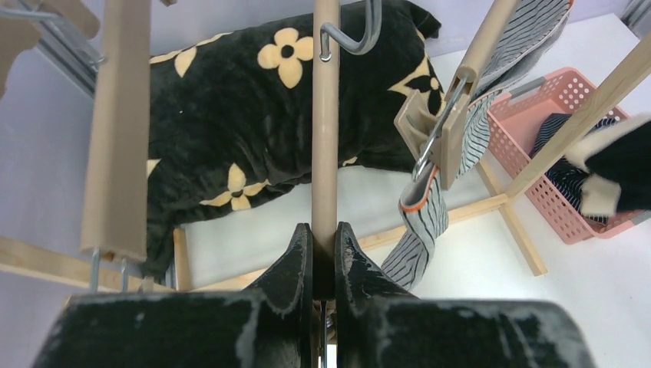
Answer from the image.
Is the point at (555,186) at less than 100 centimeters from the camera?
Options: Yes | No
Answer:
Yes
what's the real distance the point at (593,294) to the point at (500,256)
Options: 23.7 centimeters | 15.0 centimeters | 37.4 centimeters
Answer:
15.0 centimeters
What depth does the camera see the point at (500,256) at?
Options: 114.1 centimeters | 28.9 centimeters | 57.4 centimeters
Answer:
57.4 centimeters
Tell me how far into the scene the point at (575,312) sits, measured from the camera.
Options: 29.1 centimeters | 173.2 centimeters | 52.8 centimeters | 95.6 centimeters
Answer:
52.8 centimeters
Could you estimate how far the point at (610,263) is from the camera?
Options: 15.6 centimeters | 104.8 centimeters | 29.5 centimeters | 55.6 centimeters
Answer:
55.6 centimeters
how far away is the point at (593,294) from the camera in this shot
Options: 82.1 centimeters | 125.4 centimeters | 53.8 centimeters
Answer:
53.8 centimeters
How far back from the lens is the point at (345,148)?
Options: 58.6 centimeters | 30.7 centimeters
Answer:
58.6 centimeters
